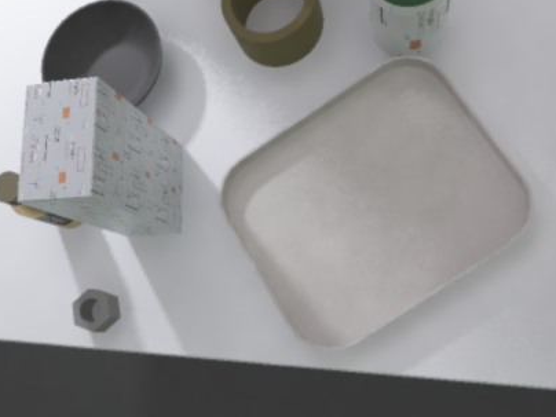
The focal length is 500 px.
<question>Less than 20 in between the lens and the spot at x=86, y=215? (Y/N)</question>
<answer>Y</answer>
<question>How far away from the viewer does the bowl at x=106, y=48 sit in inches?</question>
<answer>23.4 in</answer>
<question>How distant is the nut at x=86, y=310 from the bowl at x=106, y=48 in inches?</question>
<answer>11.5 in</answer>
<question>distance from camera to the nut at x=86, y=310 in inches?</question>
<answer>20.5 in</answer>
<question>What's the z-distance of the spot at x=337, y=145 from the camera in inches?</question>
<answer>19.8 in</answer>
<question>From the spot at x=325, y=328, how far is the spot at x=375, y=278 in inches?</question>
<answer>2.6 in</answer>
